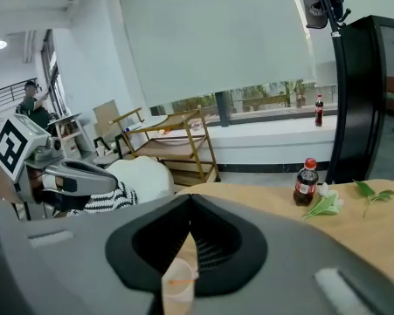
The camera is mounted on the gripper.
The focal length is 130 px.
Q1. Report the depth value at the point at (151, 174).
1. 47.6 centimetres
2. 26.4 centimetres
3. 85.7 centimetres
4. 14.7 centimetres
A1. 3. 85.7 centimetres

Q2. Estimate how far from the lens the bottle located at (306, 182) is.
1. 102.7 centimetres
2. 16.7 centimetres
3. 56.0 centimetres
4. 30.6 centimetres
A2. 4. 30.6 centimetres

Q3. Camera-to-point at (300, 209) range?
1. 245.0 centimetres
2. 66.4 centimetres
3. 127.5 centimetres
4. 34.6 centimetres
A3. 4. 34.6 centimetres

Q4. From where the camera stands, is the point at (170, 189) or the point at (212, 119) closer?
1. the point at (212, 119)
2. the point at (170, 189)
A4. 2. the point at (170, 189)

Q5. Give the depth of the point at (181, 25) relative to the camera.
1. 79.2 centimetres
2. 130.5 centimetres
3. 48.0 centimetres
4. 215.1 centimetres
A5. 1. 79.2 centimetres

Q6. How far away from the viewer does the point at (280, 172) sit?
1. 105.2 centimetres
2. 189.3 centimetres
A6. 1. 105.2 centimetres

